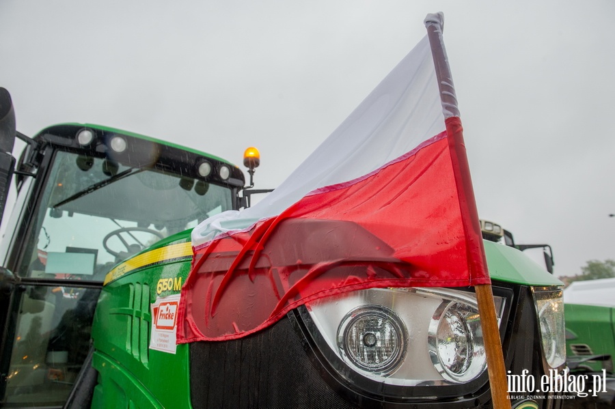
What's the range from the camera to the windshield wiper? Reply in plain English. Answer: Estimated at 3.33 metres.
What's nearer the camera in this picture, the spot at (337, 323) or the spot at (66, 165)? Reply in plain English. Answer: Pretty sure it's the spot at (337, 323).
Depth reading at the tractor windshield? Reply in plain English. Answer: Maybe 3.36 metres.
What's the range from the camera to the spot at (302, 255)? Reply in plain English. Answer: It's roughly 1.61 metres from the lens.
